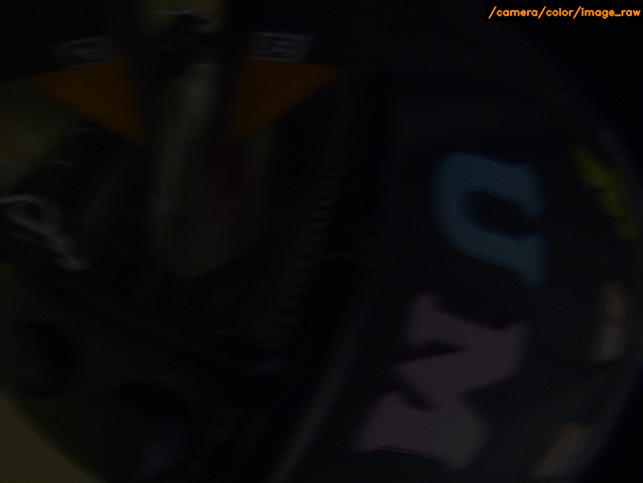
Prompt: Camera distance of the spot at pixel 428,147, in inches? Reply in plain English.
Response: Looks like 27.5 in.

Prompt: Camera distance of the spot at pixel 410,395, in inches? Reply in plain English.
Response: It's 21.4 in away.

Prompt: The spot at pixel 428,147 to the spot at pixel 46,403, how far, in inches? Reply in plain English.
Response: Roughly 31.6 in.

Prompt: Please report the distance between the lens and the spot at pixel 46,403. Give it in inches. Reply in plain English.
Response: The camera is 3.0 in from the spot at pixel 46,403.

